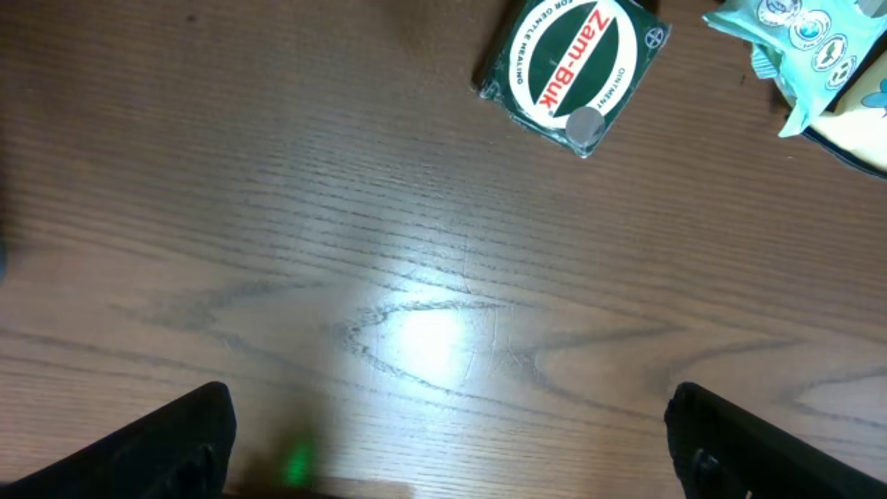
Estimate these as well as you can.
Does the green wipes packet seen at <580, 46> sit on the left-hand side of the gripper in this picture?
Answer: No.
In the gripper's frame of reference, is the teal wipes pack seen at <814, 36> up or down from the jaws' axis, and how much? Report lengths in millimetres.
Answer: 71 millimetres up.
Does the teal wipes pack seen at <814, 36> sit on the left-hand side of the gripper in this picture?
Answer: No.
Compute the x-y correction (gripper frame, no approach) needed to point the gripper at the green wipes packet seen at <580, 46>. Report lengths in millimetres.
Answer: 54 millimetres right; 67 millimetres up.
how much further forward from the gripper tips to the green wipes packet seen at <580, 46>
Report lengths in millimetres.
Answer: 125 millimetres.
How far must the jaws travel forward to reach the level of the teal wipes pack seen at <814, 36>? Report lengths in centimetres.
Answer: 12.2 centimetres.
